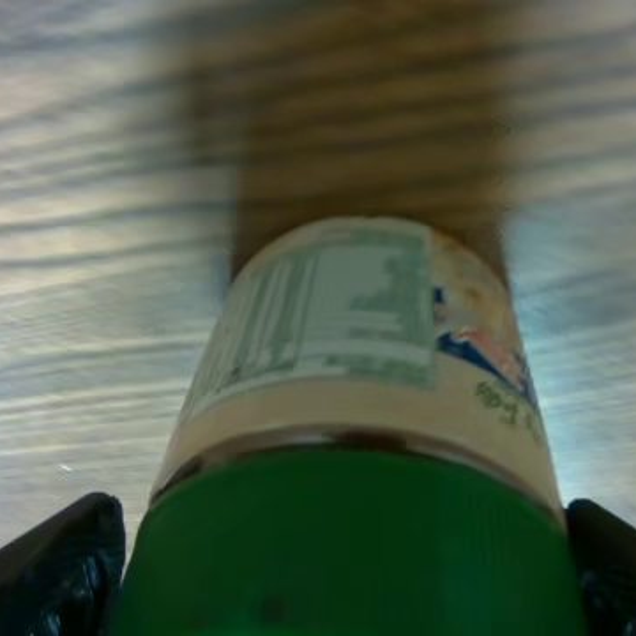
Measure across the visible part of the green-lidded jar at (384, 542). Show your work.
Physical span ≈ 5.8 cm
Endpoints: (136, 542), (566, 542)
Apparent span = 566 - 136 = 430 px
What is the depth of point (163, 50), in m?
0.101
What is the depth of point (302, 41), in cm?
9.8
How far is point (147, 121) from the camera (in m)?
0.109
